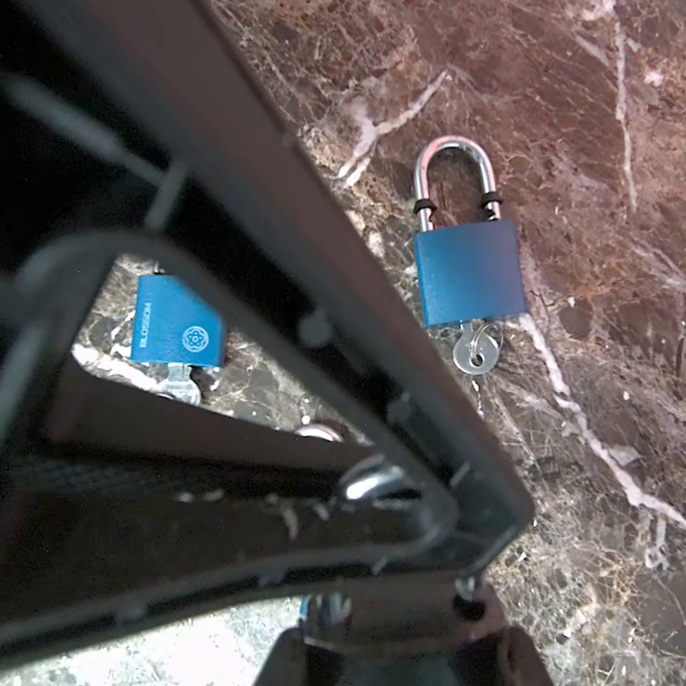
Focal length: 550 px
<question>Suppose the picture is rotated 270 degrees counterclockwise. Is the shackle then in the bottom or top half?
[a] bottom
[b] top</question>
<answer>a</answer>
<question>From the middle of the image, which direction, right or left, should a sideways sweep go so that it meets the padlock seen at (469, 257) on its way to the border?
[a] left
[b] right</question>
<answer>b</answer>
